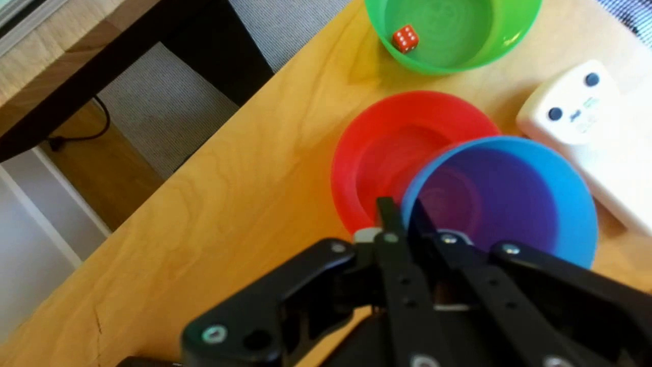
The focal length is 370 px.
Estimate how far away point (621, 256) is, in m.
0.285
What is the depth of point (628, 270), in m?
0.285
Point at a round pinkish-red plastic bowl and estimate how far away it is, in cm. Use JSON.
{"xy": [391, 137], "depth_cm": 29.4}
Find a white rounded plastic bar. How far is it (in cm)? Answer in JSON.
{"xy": [586, 137], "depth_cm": 25.0}
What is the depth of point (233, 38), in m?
0.540
